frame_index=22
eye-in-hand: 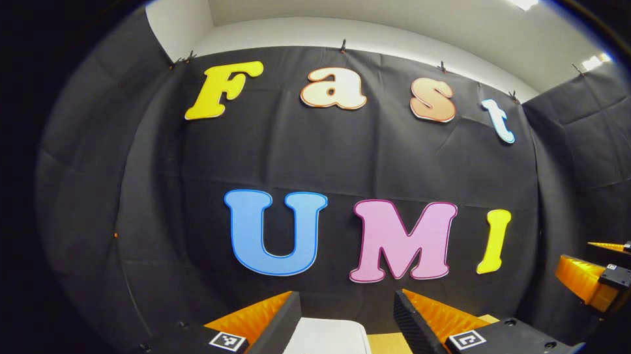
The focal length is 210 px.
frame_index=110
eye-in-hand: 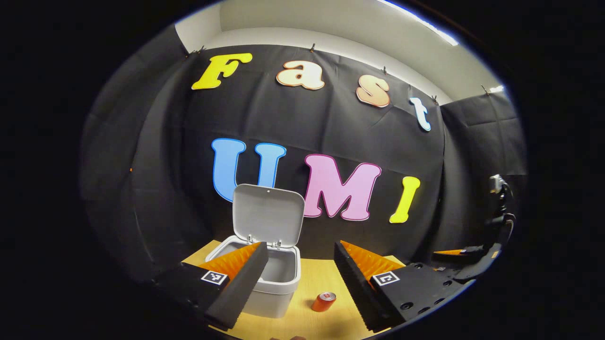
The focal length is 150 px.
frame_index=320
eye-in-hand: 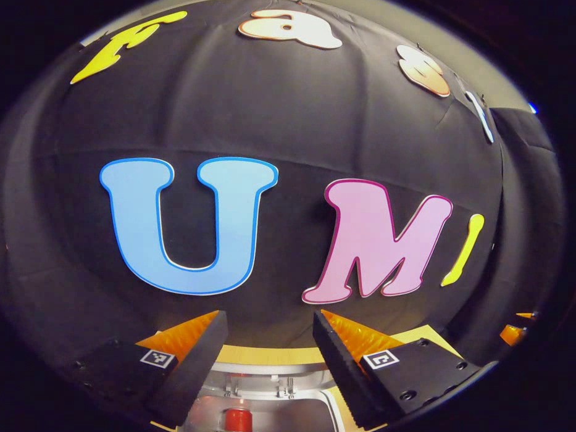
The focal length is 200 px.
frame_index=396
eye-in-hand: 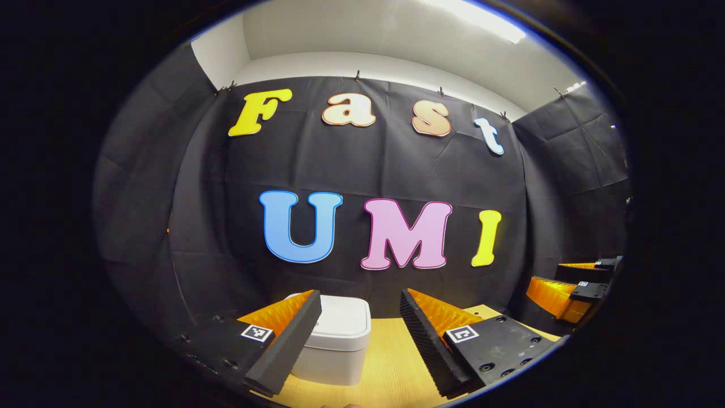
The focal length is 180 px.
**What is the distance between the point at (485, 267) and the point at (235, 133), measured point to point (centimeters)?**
142.0 centimeters

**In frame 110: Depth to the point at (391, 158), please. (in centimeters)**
64.7 centimeters

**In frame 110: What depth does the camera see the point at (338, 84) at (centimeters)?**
60.3 centimeters

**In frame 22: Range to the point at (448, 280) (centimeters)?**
55.1 centimeters

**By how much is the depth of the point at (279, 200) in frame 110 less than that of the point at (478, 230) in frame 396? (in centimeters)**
30.2 centimeters

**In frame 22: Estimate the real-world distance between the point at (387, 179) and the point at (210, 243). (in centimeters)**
65.5 centimeters

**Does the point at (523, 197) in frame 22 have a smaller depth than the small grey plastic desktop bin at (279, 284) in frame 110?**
no

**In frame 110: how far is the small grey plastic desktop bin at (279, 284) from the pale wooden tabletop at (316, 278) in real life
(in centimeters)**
43.6 centimeters

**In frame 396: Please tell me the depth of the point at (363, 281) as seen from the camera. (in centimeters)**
68.3 centimeters

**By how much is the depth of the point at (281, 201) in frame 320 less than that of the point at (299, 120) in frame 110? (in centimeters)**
28.3 centimeters

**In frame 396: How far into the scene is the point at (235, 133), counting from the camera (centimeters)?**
64.3 centimeters

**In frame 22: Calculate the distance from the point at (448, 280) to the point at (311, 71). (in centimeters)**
104.6 centimeters

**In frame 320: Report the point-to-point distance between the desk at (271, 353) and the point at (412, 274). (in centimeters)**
50.9 centimeters

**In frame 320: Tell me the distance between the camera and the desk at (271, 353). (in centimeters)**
49.3 centimeters

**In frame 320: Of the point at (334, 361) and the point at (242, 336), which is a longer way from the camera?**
the point at (242, 336)

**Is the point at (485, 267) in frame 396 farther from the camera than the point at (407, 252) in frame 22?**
yes

